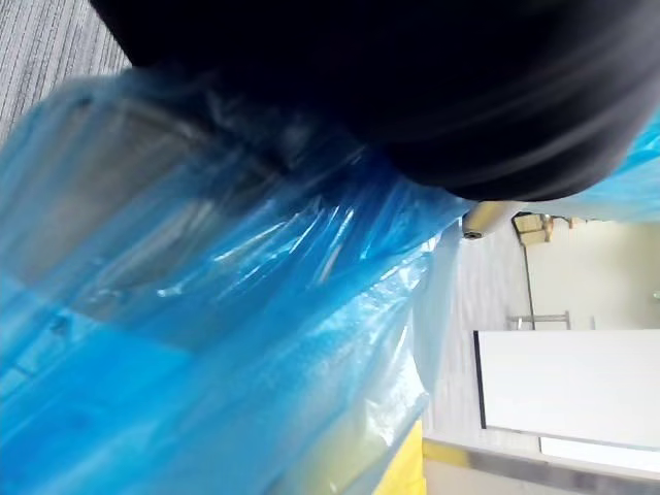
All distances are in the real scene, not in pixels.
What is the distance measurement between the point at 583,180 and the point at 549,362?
264.5 cm

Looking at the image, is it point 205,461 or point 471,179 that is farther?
point 205,461

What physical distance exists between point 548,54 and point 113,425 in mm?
137

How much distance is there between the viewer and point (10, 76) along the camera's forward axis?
1.656ft

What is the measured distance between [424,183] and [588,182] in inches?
1.26

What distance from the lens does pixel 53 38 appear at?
1.807ft

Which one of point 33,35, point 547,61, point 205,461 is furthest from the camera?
point 33,35

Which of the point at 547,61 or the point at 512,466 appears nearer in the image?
the point at 547,61

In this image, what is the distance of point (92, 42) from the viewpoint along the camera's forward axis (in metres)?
0.600

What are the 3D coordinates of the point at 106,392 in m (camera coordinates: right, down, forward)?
(-0.075, 0.043, 0.101)

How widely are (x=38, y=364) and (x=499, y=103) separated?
0.143m

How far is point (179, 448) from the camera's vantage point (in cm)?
9.2

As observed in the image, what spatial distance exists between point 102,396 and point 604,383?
259.6 cm

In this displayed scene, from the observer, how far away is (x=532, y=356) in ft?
7.377

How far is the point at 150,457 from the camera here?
12.3cm

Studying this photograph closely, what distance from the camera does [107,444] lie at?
92mm

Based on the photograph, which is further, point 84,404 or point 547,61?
point 84,404

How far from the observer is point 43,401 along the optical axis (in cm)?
9.2

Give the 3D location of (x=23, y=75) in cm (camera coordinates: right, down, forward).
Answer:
(-53.7, -31.1, 51.7)

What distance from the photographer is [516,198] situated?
0.220 ft

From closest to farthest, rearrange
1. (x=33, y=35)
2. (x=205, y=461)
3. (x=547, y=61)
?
(x=547, y=61)
(x=205, y=461)
(x=33, y=35)

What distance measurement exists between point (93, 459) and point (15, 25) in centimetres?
78.6

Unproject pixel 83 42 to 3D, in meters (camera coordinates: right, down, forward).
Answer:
(-0.490, -0.413, 0.589)
